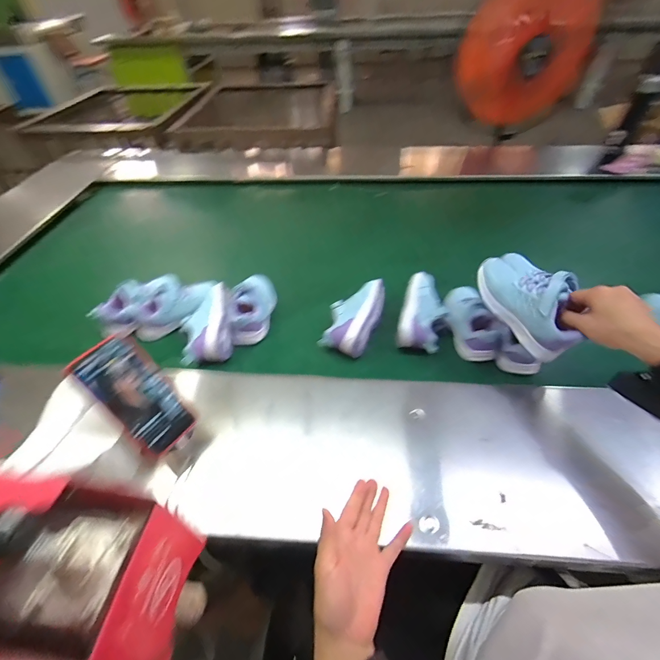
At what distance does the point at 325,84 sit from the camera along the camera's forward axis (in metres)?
1.497

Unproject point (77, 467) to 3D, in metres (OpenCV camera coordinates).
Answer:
(-0.306, 0.166, 0.413)

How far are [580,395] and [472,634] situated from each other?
0.367 meters

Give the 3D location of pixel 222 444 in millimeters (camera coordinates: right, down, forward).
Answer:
(-158, 168, 501)

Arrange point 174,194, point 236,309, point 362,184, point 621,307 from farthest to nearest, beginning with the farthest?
point 362,184
point 174,194
point 236,309
point 621,307

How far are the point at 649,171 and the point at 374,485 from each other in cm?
128.2

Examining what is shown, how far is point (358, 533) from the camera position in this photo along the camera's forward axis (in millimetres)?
391

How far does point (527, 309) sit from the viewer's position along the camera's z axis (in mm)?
485

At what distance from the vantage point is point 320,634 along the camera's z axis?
12.70 inches

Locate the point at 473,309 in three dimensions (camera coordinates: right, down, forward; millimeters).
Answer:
(259, -37, 613)

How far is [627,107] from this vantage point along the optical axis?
1.425m

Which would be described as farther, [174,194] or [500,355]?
[174,194]

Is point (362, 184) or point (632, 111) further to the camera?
point (632, 111)

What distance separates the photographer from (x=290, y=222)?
122.8 centimetres

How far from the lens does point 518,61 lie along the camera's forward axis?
117.6 cm

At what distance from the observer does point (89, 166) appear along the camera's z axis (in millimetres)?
1346

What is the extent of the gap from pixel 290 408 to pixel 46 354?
1.976 feet

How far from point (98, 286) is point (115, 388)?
0.670 m

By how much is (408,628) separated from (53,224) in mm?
1196

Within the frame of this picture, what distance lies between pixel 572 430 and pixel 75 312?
1091mm

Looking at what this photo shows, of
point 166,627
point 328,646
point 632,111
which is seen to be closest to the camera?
point 166,627

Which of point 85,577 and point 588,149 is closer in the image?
point 85,577

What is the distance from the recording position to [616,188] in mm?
1075
